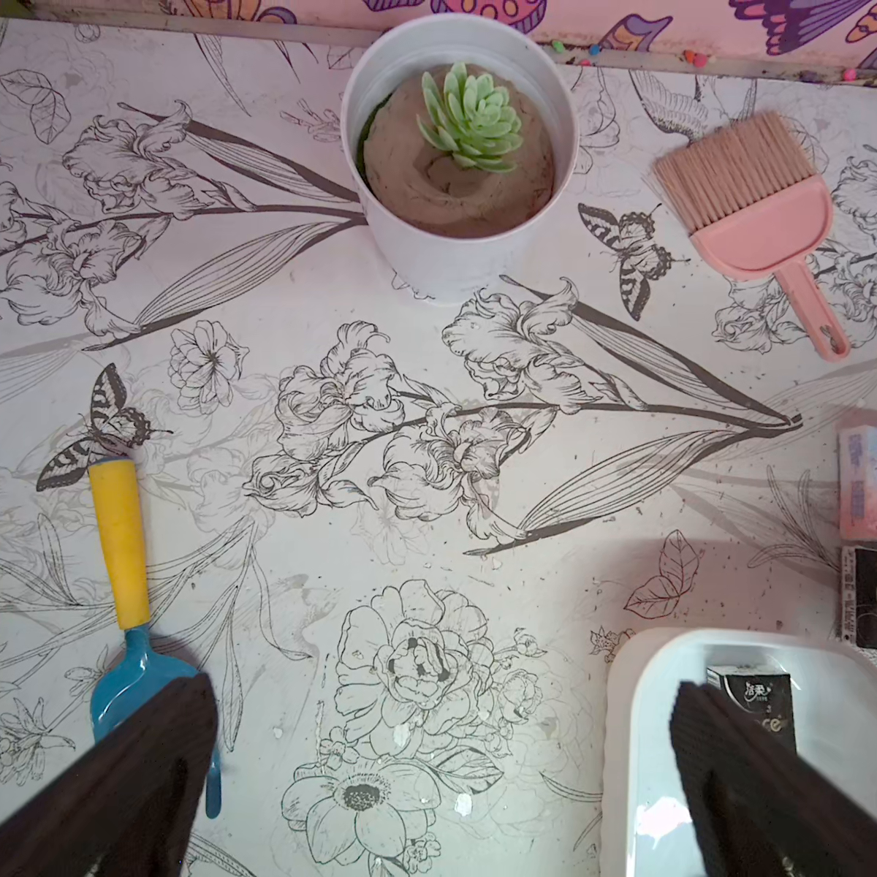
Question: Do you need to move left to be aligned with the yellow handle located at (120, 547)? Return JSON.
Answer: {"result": true}

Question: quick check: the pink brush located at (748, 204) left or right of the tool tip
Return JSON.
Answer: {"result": "right"}

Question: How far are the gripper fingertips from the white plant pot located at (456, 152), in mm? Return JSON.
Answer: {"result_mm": 252}

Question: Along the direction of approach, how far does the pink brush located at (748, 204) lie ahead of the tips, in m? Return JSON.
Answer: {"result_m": 0.363}

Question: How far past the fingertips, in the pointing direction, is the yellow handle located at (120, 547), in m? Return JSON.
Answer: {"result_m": 0.185}

